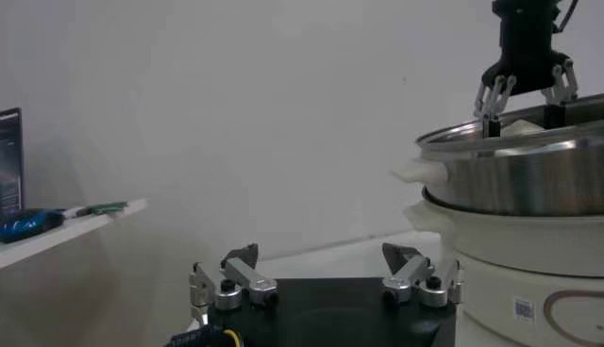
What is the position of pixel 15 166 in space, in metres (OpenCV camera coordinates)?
(-0.614, -0.021, 0.652)

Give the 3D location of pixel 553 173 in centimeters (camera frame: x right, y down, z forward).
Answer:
(20.2, -0.2, 24.9)

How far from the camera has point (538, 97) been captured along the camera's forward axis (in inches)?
24.85

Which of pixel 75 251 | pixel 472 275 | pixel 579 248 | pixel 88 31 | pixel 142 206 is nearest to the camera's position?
pixel 579 248

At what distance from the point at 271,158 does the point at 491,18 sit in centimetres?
53.3

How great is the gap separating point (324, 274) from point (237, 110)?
39.7 centimetres

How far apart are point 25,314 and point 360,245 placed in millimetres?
925

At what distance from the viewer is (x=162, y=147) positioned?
725 mm

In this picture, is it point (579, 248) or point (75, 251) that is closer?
point (579, 248)

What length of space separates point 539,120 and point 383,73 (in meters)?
0.298

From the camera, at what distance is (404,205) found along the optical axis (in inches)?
27.23

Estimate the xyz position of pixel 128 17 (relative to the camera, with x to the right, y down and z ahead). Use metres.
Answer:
(-0.392, -0.354, 0.683)

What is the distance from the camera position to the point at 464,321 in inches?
14.34

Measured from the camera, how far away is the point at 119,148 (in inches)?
28.96

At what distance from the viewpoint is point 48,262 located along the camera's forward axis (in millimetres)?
807

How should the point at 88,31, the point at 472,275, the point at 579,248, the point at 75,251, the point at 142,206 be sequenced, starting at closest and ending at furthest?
1. the point at 579,248
2. the point at 472,275
3. the point at 142,206
4. the point at 88,31
5. the point at 75,251

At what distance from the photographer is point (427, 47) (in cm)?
63.2

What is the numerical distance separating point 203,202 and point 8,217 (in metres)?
0.345

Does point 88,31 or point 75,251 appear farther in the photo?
point 75,251

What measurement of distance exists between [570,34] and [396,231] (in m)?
0.520

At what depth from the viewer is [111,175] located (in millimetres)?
749

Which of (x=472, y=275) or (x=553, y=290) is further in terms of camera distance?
(x=472, y=275)

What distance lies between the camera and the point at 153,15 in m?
0.678
